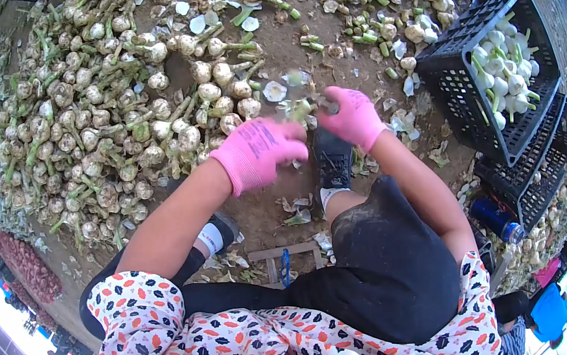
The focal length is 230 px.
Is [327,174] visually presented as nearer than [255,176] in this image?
No

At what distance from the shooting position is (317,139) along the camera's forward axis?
1.760 ft

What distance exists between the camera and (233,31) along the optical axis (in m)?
0.45

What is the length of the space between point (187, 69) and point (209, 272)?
0.68 m

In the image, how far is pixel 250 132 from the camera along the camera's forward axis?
28.3cm

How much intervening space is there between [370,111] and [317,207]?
1.134 feet

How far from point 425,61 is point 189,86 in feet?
1.87

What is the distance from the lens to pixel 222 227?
0.60 metres

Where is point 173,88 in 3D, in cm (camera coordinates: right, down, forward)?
(-27.8, -22.5, 50.7)

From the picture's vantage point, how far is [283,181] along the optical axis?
1.973 feet

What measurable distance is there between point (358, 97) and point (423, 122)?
1.078ft

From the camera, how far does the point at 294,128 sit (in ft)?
0.95

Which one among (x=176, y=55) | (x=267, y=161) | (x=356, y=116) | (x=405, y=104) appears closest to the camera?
(x=267, y=161)

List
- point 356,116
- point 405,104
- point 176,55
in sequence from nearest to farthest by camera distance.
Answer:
point 356,116 < point 176,55 < point 405,104

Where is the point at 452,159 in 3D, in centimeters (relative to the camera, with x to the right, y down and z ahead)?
(51.1, -4.9, 55.5)

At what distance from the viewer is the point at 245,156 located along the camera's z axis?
275 millimetres

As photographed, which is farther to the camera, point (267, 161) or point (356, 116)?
point (356, 116)

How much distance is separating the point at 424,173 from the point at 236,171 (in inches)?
10.87

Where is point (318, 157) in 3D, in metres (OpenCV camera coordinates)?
(0.080, -0.046, 0.526)

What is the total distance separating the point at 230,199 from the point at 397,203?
480 millimetres

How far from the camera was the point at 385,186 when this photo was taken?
0.28 m

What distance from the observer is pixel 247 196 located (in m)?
0.63

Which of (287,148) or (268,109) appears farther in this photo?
(268,109)
